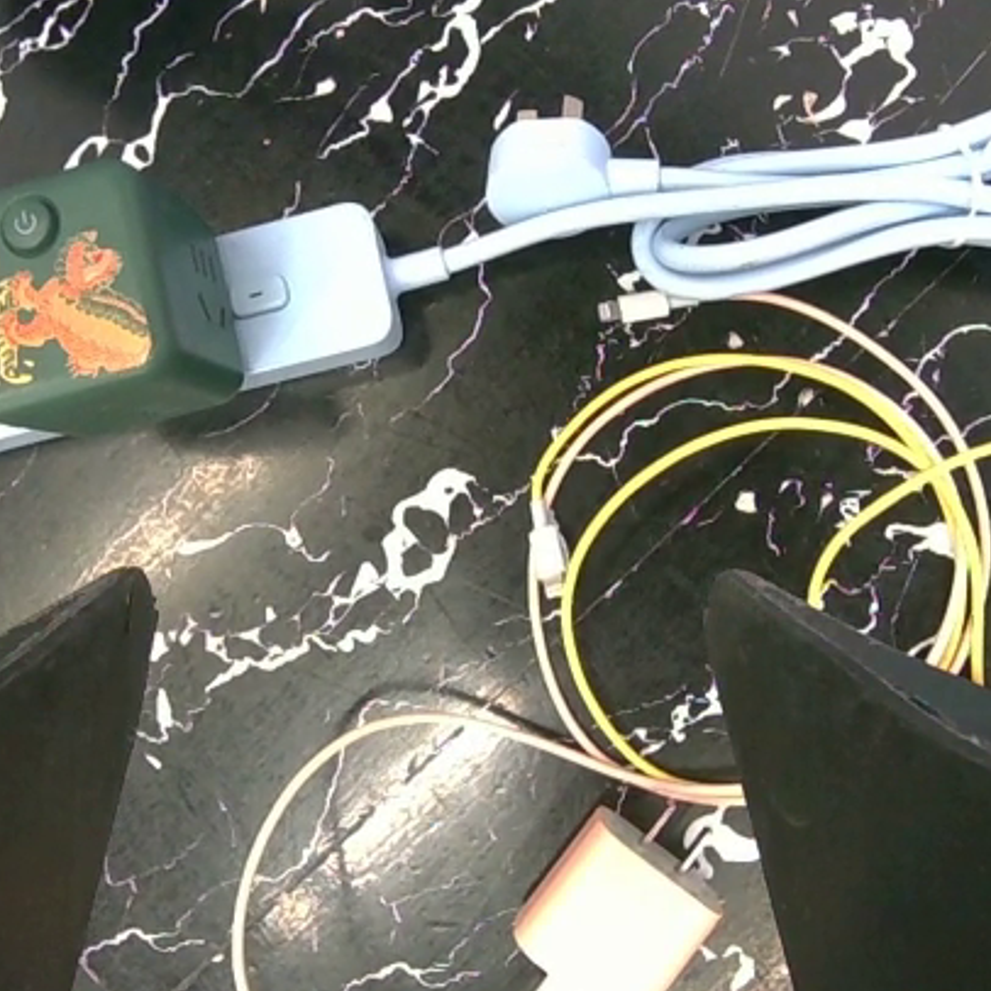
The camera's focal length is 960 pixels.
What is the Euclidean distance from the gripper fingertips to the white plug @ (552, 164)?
16.5 cm away.
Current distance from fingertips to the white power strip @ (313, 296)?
About 15.2 cm.
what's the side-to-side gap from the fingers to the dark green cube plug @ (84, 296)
Probably 8.3 cm to the left.
